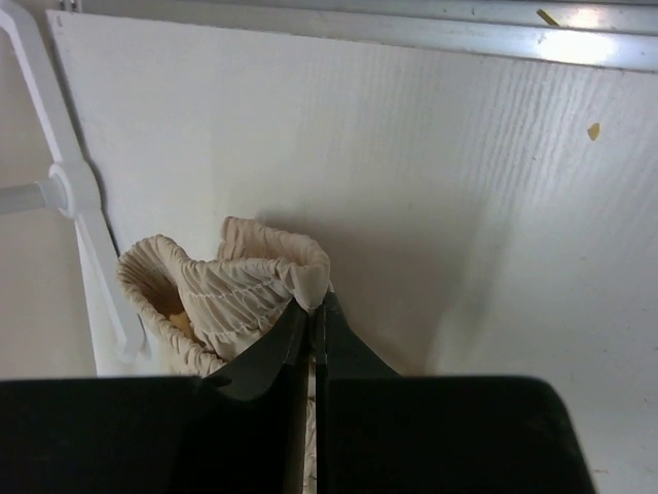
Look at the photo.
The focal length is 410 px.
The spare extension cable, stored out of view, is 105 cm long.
Estimate the true distance between the point @ column 236, row 283 and the spot at column 539, row 261. Answer in inches. Round it. Number only.
=> 5
Find which of the spot at column 606, row 180 and the spot at column 338, row 289 lies farther from the camera.
=> spot at column 338, row 289
How far does the camera sit from the point @ column 236, row 283 (inches)? Round it. Number only.
=> 6
Is the spot at column 17, row 93 nearer to the camera than the spot at column 428, row 67, or the other way round?
=> spot at column 428, row 67
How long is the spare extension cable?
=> The spare extension cable is 105 cm long.
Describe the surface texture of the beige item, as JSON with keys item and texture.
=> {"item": "beige item", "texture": "ribbed and puckered"}
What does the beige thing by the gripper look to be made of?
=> Stretchy gathered fabric
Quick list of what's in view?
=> A bunched beige cloth item at the black gripper jaws, a white board, a white plastic bar with a rod, a metallic rail and a few small yellowish-brown flecks.
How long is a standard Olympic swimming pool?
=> A standard Olympic swimming pool is 50 metres long.
